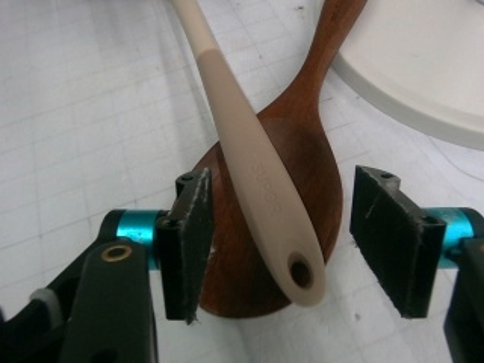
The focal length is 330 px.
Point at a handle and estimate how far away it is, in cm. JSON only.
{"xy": [277, 218], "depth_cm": 11.9}
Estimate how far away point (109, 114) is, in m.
0.191
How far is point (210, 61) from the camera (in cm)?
16.5
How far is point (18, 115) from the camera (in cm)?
19.6
